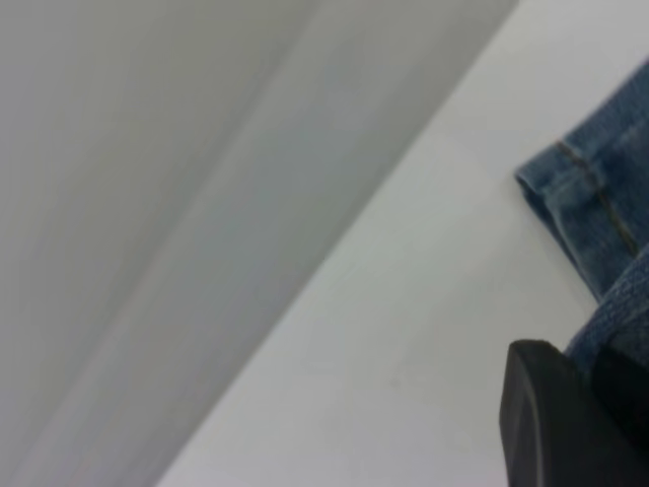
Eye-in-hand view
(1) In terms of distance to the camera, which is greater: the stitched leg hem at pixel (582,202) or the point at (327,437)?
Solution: the point at (327,437)
